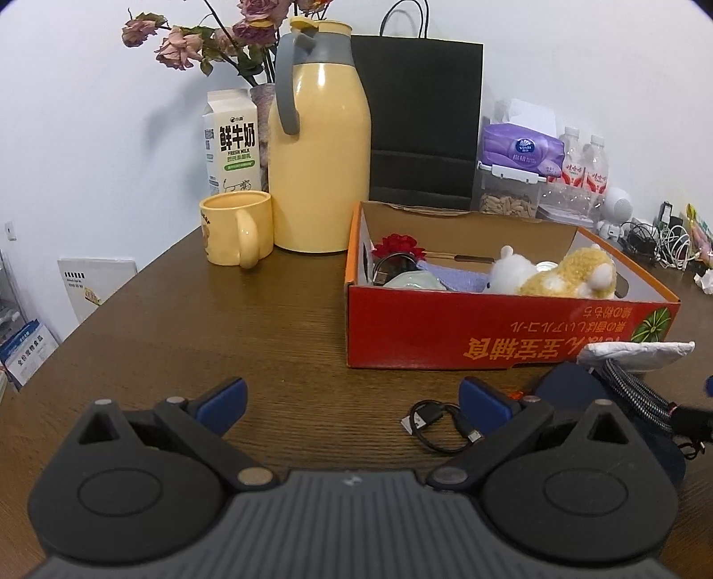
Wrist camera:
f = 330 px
Q: Need depth of the spot at pixel (x=293, y=437) from the camera. Report lengths in cm. Round it. Digits only.
A: 19
Q: Give an estimate of the distance between the spot at pixel (x=293, y=437) and the spot at pixel (x=569, y=122). Report lengths in cm. Round it. Digits only.
A: 72
Q: What's the camera's distance to the spot at pixel (x=599, y=505)? Report lengths in cm. Round it. Digits only.
A: 4
